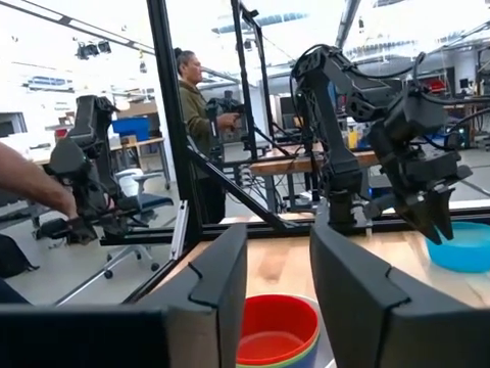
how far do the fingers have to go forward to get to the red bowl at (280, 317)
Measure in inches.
around 7.9 inches
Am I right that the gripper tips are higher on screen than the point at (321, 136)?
no
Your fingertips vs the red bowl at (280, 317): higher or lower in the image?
higher
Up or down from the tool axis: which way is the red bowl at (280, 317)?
down
